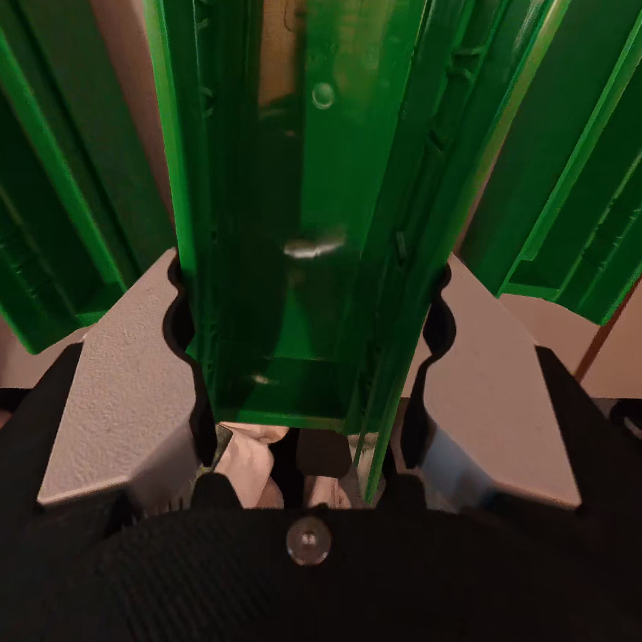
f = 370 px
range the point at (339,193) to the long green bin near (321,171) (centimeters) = 1.5
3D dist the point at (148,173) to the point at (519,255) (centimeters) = 32.1
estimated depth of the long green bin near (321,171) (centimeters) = 18.3
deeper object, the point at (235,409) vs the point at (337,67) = point at (235,409)
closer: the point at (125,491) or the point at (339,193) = point at (125,491)
